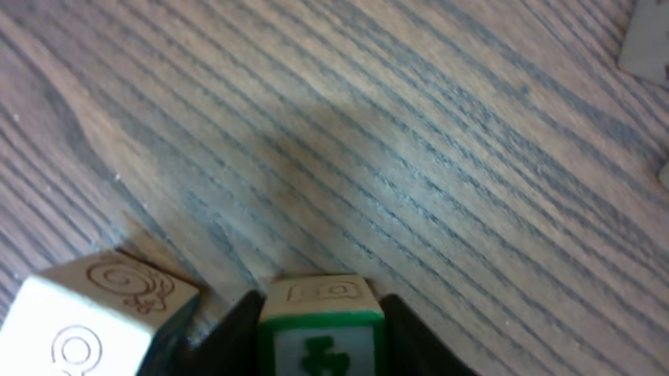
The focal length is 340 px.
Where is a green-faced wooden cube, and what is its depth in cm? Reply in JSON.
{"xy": [318, 307], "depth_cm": 7.9}
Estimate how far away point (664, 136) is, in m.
0.12
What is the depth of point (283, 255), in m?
0.11
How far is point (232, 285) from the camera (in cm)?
10.6
